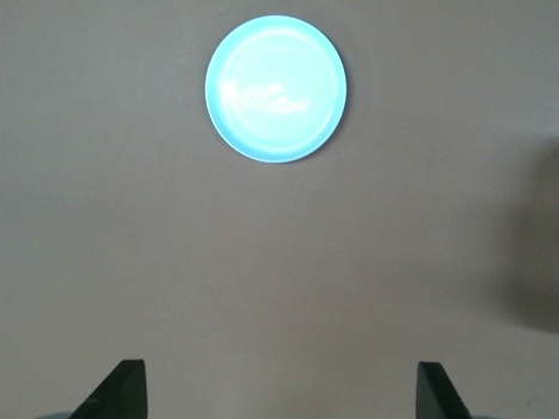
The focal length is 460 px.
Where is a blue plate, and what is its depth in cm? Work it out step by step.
Position in the image: (275, 75)
Edge pixels: (275, 16), (275, 162)
Size in pixels = 162 - 16 = 146 px
Real size: about 18.6 cm
Depth = focal length * real size / size in pixels = 460 * 18.6 / 146 = 58.6 cm
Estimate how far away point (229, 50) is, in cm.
60.1
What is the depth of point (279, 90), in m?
0.607
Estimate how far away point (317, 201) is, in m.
0.628
